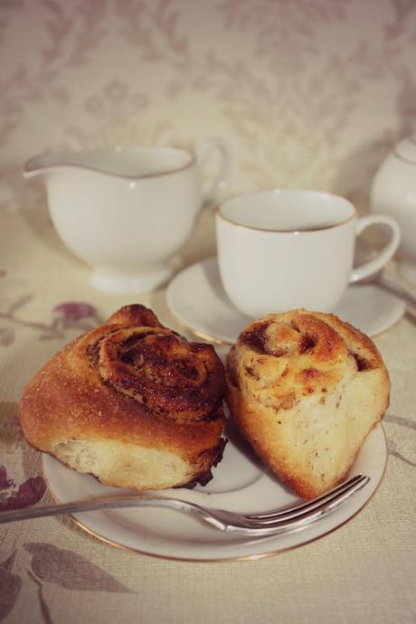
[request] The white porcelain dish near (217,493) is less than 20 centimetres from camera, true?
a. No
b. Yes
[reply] a. No
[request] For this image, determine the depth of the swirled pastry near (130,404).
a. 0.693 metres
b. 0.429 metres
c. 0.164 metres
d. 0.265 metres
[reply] b. 0.429 metres
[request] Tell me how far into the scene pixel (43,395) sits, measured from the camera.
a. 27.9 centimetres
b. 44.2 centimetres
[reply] b. 44.2 centimetres
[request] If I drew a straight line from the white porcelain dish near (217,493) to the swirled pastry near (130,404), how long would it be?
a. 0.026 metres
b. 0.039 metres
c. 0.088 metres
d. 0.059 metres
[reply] d. 0.059 metres
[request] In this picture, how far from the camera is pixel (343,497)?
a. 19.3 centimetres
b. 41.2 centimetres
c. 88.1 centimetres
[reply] b. 41.2 centimetres
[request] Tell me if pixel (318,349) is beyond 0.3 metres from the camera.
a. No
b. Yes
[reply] b. Yes
